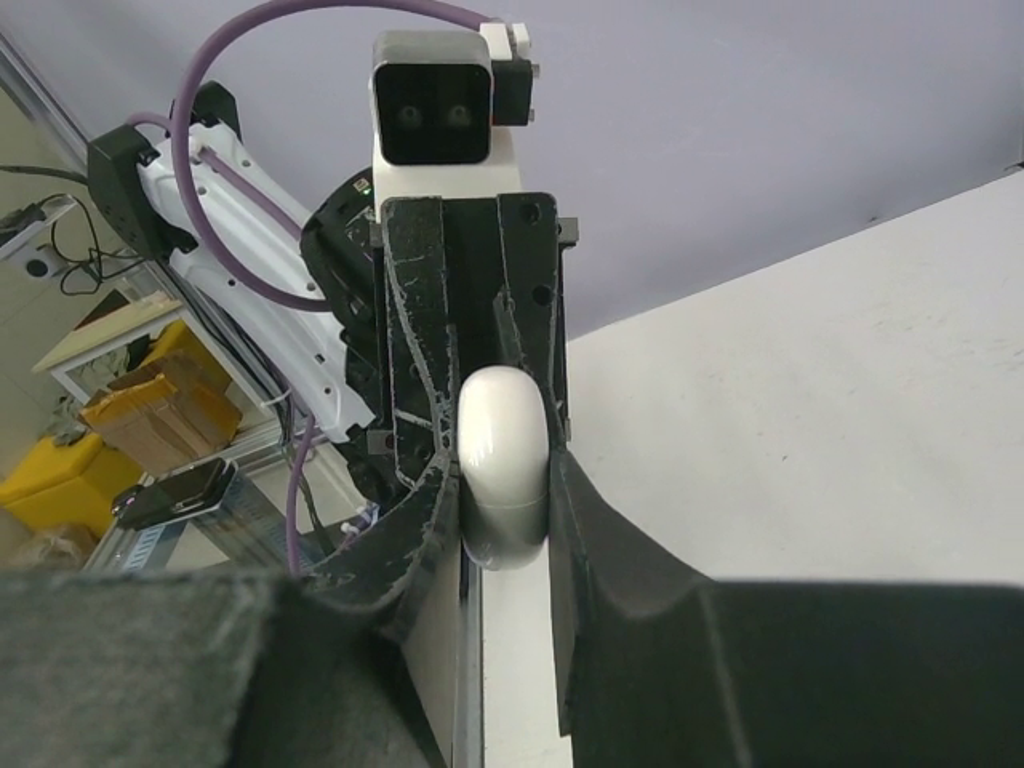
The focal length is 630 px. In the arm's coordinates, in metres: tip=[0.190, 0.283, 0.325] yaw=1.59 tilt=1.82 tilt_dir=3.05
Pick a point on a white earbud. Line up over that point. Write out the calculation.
White earbud: at (503, 424)
Spot straight below the gripper: (508, 462)
Error right in the picture ≈ 0.006 m
Error up in the picture ≈ -0.007 m, ignoring height (the point only appears above the landing spot because of the viewpoint)
Picture right, in the arm's axes = (cos(yaw), sin(yaw)) = (cos(1.59), sin(1.59)) = (-0.019, 1.000)
Picture up, in the arm's axes = (-sin(yaw), cos(yaw)) = (-1.000, -0.019)
Move = error right × picture right + error up × picture up = 0.006 × (-0.019, 1.000) + (-0.007) × (-1.000, -0.019) = (0.007, 0.006) m
Target = tip + move = (0.190, 0.283) + (0.007, 0.006) = (0.197, 0.289) m
Length of the move = √(0.007² + 0.006²) = 0.009 m
Lined up before the move (within 0.02 m)? 0.009 < 0.02, so yes
